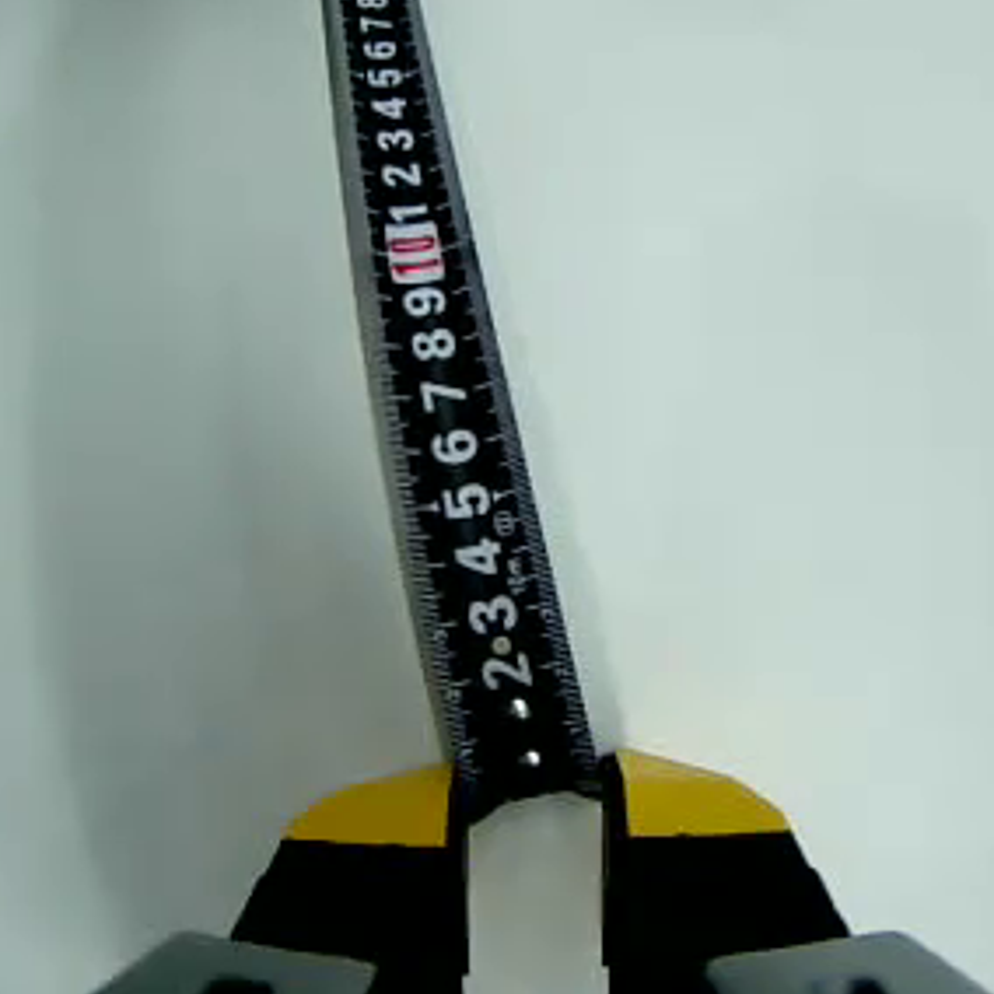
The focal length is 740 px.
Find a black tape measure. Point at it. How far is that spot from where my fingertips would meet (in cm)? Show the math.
Where the fingertips would meet: at (565, 754), depth: about 12.5 cm
Black tape measure: at (474, 551), depth: about 12.2 cm
Ahead = object depth - fingertip depth = 12.2 - 12.5 = -0.3 cm
Right of the fingertips: about -1.5 cm
Down from the fingertips: about -3.9 cm
Straight-line distance = sqrt(ahead^2 + right^2 + down^2) = sqrt((-0.3)^2 + (-1.5)^2 + (-3.9)^2) = 4.2 cm
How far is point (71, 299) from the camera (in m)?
0.158
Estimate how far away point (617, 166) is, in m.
0.160
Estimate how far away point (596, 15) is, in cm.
17.3
